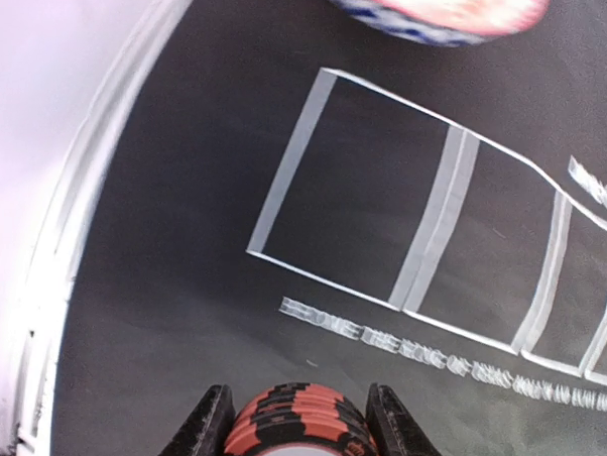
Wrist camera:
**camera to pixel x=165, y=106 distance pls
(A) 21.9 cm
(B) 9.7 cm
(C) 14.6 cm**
(C) 14.6 cm

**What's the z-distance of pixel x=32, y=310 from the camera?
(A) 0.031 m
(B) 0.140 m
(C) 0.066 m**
(B) 0.140 m

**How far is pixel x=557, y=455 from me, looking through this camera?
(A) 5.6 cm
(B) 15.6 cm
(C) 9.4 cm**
(B) 15.6 cm

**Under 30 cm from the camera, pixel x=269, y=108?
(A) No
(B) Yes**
(B) Yes

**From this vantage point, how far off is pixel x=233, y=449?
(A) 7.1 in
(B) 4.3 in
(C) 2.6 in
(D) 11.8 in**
(C) 2.6 in

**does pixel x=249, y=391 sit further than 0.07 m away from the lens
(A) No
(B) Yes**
(B) Yes

